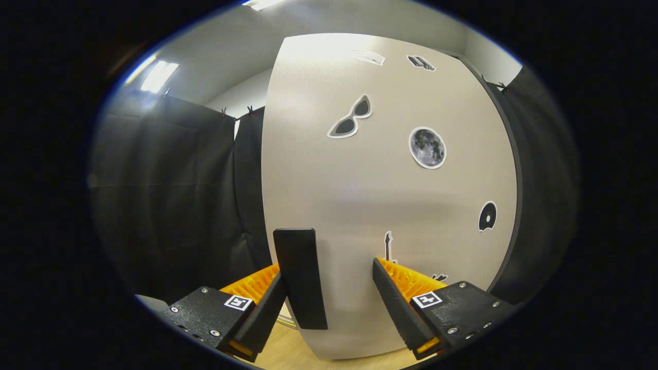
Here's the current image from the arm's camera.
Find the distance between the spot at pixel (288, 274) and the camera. about 12 centimeters
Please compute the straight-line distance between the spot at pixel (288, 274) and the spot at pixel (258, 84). about 213 centimeters
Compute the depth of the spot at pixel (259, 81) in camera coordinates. about 142 centimeters
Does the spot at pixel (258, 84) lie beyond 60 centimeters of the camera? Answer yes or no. yes
